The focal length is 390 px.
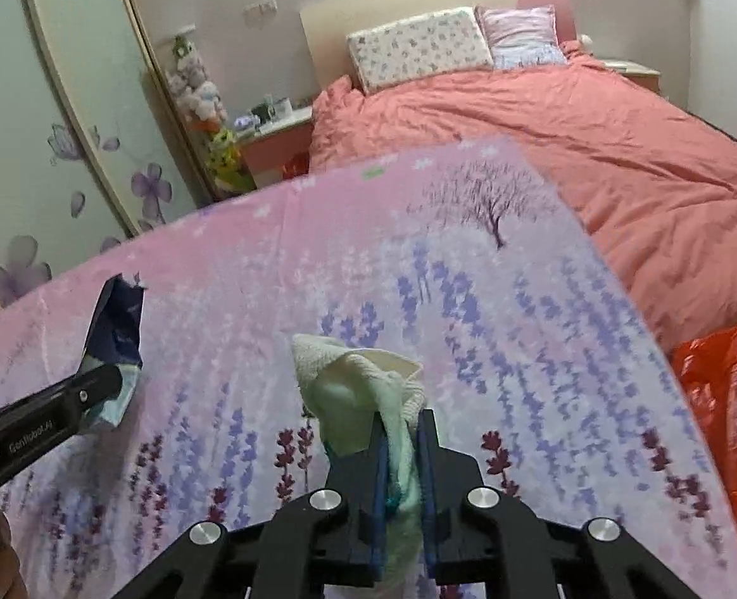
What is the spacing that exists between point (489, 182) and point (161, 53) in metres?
2.257

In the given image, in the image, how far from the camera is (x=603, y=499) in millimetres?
113

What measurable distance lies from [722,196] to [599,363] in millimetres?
859

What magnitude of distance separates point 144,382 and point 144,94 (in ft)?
7.057

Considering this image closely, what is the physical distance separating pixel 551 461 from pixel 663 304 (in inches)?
18.83

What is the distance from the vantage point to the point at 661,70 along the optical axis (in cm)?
177.9

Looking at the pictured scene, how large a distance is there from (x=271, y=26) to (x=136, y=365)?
2.172 meters

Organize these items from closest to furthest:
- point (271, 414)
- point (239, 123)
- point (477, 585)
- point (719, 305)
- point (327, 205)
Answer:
point (477, 585) → point (271, 414) → point (327, 205) → point (719, 305) → point (239, 123)

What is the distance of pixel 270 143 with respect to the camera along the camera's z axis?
6.003 ft

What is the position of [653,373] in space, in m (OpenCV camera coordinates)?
(0.130, 0.032, 0.142)

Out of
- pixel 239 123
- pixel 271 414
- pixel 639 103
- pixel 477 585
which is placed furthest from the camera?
pixel 239 123

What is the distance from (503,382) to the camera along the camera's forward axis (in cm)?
16.5

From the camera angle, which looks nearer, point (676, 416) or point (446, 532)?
point (446, 532)

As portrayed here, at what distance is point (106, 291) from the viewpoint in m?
0.217

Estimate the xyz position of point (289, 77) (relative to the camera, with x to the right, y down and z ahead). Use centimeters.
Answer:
(-46.6, -124.2, 191.1)

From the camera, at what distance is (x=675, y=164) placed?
28.38 inches

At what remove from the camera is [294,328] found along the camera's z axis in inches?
9.00

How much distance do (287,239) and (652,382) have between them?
0.271m

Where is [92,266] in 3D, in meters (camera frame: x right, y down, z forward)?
(-0.376, -0.051, 0.434)

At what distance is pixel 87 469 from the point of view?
0.188 m

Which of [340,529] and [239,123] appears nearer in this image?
[340,529]

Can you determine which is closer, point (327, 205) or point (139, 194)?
point (327, 205)

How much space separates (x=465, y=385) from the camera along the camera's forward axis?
0.169m
